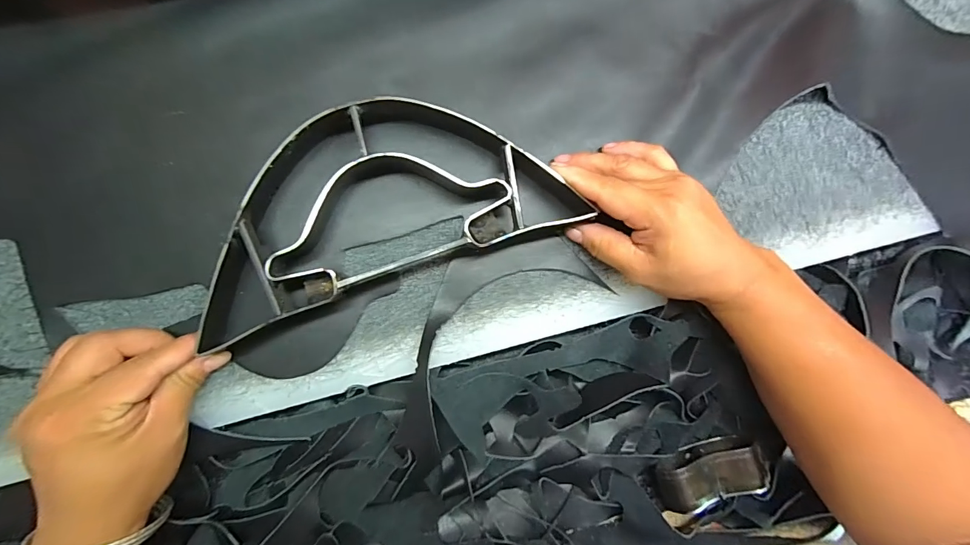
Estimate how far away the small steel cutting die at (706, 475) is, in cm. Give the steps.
Edge pixels: (657, 493), (765, 459)
Actual span ≈ 8.5 cm
Apparent span = √((765 - 657)² + (493 - 459)²) = 113 px
Focal length ≈ 420 px
Distance = focal length · actual span / apparent span = 420 · 8.5 / 113 = 31.6 cm
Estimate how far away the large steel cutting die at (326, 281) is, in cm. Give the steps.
Edge pixels: (197, 354), (599, 211)
Actual span ≈ 28.8 cm
Apparent span = √((599 - 197)² + (354 - 211)²) = 427 px
Distance = focal length · actual span / apparent span = 420 · 28.8 / 427 = 28.3 cm
